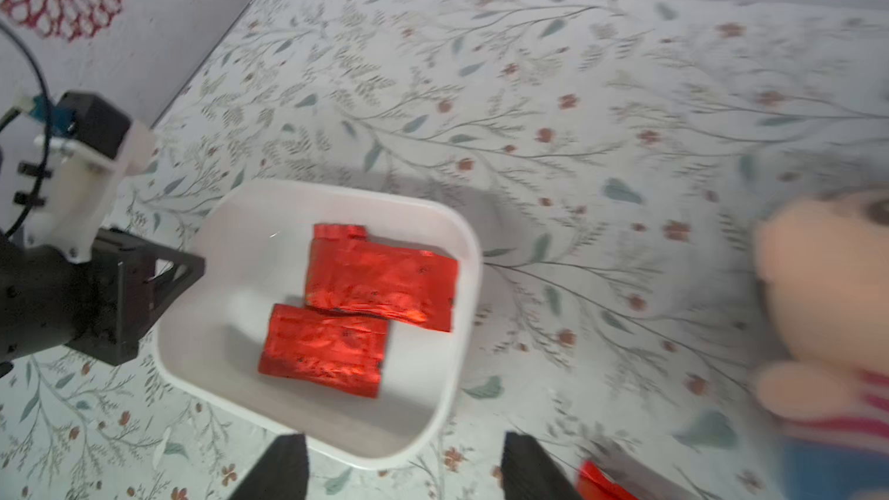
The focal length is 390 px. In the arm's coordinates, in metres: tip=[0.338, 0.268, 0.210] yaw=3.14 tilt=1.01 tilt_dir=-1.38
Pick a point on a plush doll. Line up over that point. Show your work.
Plush doll: pixel (864, 255)
Spot straight below the gripper: (494, 472)
Error right in the image ~ 0.181 m
Error up in the image ~ 0.078 m
Image right, in the arm's axes = (cos(yaw), sin(yaw)) = (cos(3.14), sin(3.14)) = (-1.000, 0.002)
Image up, in the arm's axes = (-sin(yaw), cos(yaw)) = (-0.002, -1.000)
Move = error right * image right + error up * image up = 0.181 * (-1.000, 0.002) + 0.078 * (-0.002, -1.000) = (-0.181, -0.078) m
Goal = tip + move = (0.338, 0.268) + (-0.181, -0.078) = (0.157, 0.190) m
Length of the move = sqrt((-0.181)**2 + (-0.078)**2) = 0.197 m
Lined up already (within 0.02 m)? 0.197 >= 0.02, so no
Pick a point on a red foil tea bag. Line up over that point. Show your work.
Red foil tea bag: pixel (320, 348)
Spot straight below the gripper: (494, 472)
Error right in the image ~ -0.124 m
Error up in the image ~ 0.079 m
Image right, in the arm's axes = (cos(yaw), sin(yaw)) = (cos(3.14), sin(3.14)) = (-1.000, 0.002)
Image up, in the arm's axes = (-sin(yaw), cos(yaw)) = (-0.002, -1.000)
Move = error right * image right + error up * image up = -0.124 * (-1.000, 0.002) + 0.079 * (-0.002, -1.000) = (0.124, -0.079) m
Goal = tip + move = (0.338, 0.268) + (0.124, -0.079) = (0.462, 0.189) m
Length of the move = sqrt(0.124**2 + (-0.079)**2) = 0.147 m
Lined up already (within 0.02 m)? 0.147 >= 0.02, so no
